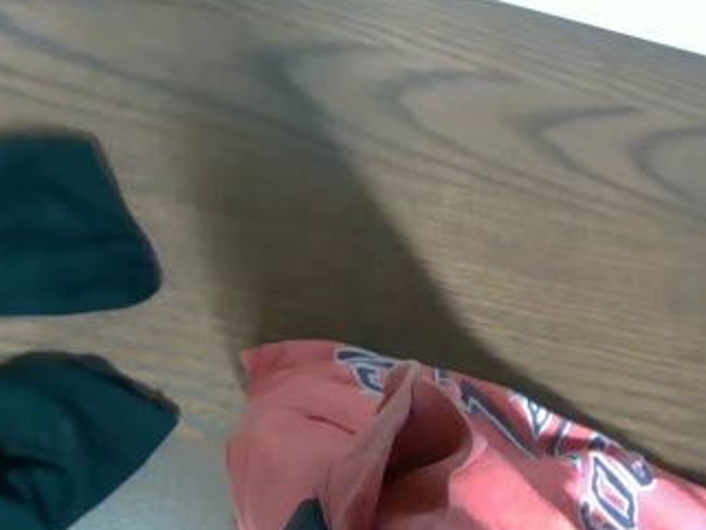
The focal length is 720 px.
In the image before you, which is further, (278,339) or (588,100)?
(588,100)

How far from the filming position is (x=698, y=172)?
565 millimetres

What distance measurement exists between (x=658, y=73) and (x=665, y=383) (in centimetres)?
25.1

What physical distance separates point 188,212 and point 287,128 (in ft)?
0.296

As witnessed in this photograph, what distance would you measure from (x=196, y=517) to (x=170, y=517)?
1.5 cm

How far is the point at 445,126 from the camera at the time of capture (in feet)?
1.708

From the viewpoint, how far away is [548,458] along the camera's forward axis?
44.0cm

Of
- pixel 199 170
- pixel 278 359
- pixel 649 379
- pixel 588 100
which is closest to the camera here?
pixel 278 359

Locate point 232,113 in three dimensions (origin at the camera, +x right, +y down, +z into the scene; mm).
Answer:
(-82, -102, 484)

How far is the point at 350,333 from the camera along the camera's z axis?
0.465 m

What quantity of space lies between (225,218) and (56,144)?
110 millimetres

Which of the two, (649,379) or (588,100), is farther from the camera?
(588,100)

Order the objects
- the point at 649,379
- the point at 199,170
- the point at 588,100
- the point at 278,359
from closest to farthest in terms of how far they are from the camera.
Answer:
the point at 278,359 < the point at 199,170 < the point at 649,379 < the point at 588,100

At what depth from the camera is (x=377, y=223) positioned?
489 mm

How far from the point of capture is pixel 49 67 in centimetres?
46.2

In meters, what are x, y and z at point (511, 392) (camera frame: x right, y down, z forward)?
(0.101, 0.082, 0.455)

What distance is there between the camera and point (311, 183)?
484mm

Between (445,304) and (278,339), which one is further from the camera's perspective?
(445,304)

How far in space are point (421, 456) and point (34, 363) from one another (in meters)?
0.363

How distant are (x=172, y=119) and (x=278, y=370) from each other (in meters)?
0.180

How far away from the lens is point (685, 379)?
0.516 metres

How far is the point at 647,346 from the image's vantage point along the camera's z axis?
51.5 cm

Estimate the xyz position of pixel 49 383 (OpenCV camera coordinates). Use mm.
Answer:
(-170, 67, 398)
